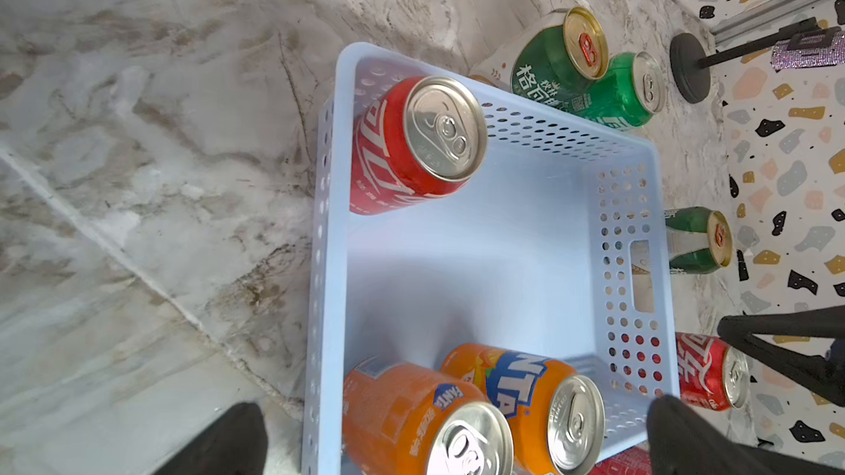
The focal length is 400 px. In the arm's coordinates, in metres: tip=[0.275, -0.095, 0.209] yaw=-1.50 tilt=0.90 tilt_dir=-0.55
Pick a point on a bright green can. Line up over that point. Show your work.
Bright green can: at (621, 102)
Going straight down, the gripper lands at: (269, 340)
Error right in the image ≈ 0.246 m
Error up in the image ≈ 0.177 m
Image right, in the arm's axes = (cos(yaw), sin(yaw)) = (cos(-1.50), sin(-1.50)) = (0.071, -0.997)
Image up, in the arm's axes = (-sin(yaw), cos(yaw)) = (0.997, 0.071)
Move = error right × image right + error up × image up = 0.246 × (0.071, -0.997) + 0.177 × (0.997, 0.071) = (0.194, -0.233) m
Goal = tip + move = (0.275, -0.095) + (0.194, -0.233) = (0.469, -0.328) m
Distance to move = √(0.194² + (-0.233)²) = 0.303 m
Lined up before the move (within 0.02 m)? 0.303 ≥ 0.02, so no
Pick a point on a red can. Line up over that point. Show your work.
Red can: at (421, 131)
Going straight down, the gripper lands at: (269, 340)
Error right in the image ≈ 0.037 m
Error up in the image ≈ 0.102 m
Image right, in the arm's axes = (cos(yaw), sin(yaw)) = (cos(-1.50), sin(-1.50)) = (0.071, -0.997)
Image up, in the arm's axes = (-sin(yaw), cos(yaw)) = (0.997, 0.071)
Move = error right × image right + error up × image up = 0.037 × (0.071, -0.997) + 0.102 × (0.997, 0.071) = (0.104, -0.030) m
Goal = tip + move = (0.275, -0.095) + (0.104, -0.030) = (0.379, -0.125) m
Distance to move = √(0.104² + (-0.030)²) = 0.108 m
Lined up before the move (within 0.02 m)? 0.108 ≥ 0.02, so no
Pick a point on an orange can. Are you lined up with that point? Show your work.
Orange can: at (428, 440)
Going straight down, the gripper lands at: (269, 340)
Error right in the image ≈ 0.050 m
Error up in the image ≈ -0.036 m
Image right, in the arm's axes = (cos(yaw), sin(yaw)) = (cos(-1.50), sin(-1.50)) = (0.071, -0.997)
Image up, in the arm's axes = (-sin(yaw), cos(yaw)) = (0.997, 0.071)
Move = error right × image right + error up × image up = 0.050 × (0.071, -0.997) + (-0.036) × (0.997, 0.071) = (-0.032, -0.052) m
Goal = tip + move = (0.275, -0.095) + (-0.032, -0.052) = (0.243, -0.147) m
Distance to move = √((-0.032)² + (-0.052)²) = 0.061 m
Lined up (within 0.02 m)? 0.061 ≥ 0.02, so no
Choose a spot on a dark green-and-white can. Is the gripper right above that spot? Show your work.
Dark green-and-white can: at (699, 237)
Going straight down, the gripper lands at: (269, 340)
Error right in the image ≈ 0.356 m
Error up in the image ≈ 0.074 m
Image right, in the arm's axes = (cos(yaw), sin(yaw)) = (cos(-1.50), sin(-1.50)) = (0.071, -0.997)
Image up, in the arm's axes = (-sin(yaw), cos(yaw)) = (0.997, 0.071)
Move = error right × image right + error up × image up = 0.356 × (0.071, -0.997) + 0.074 × (0.997, 0.071) = (0.099, -0.350) m
Goal = tip + move = (0.275, -0.095) + (0.099, -0.350) = (0.374, -0.445) m
Distance to move = √(0.099² + (-0.350)²) = 0.364 m
Lined up (within 0.02 m)? 0.364 ≥ 0.02, so no
